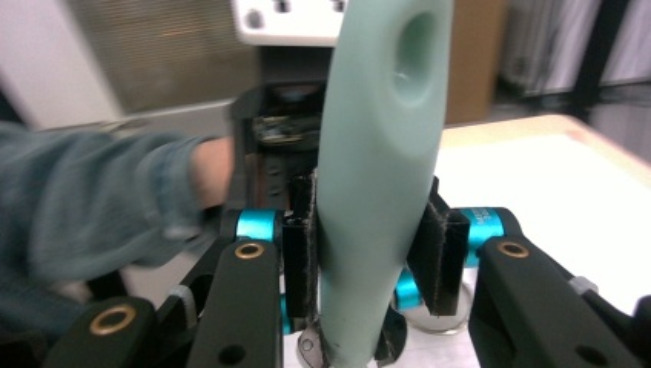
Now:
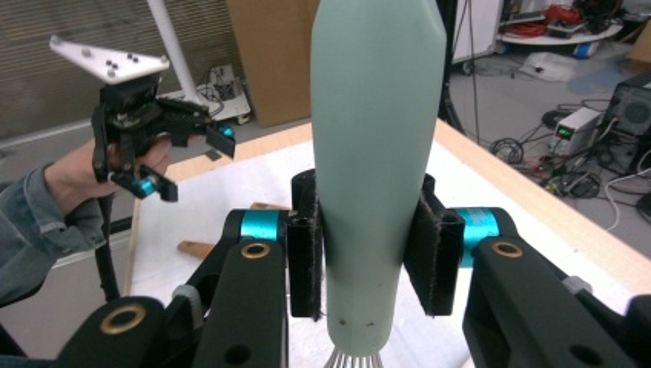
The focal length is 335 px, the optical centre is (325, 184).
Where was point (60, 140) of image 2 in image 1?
[184, 118]
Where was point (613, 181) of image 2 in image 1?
out of view
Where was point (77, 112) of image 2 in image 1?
[201, 95]
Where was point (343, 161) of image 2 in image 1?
moved
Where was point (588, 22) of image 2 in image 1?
out of view
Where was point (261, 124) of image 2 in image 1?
hidden
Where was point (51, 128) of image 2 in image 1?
[178, 106]
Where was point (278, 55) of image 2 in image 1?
hidden
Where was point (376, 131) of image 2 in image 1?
moved
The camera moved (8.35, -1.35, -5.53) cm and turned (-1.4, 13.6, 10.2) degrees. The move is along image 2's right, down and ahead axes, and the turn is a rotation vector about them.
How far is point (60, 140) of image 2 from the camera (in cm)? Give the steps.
In image 1: (184, 118)
Lens distortion: small
Without the rotation = (184, 118) rotated by (1.4, -13.6, -10.2) degrees = (65, 137)
Disparity in x = 65 − 60 = 5 px, too small to triangulate
Estimated depth ≈ 224.6 cm
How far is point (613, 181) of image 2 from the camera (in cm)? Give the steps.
In image 1: out of view, so can't triangulate
Estimated depth ≈ 133.1 cm
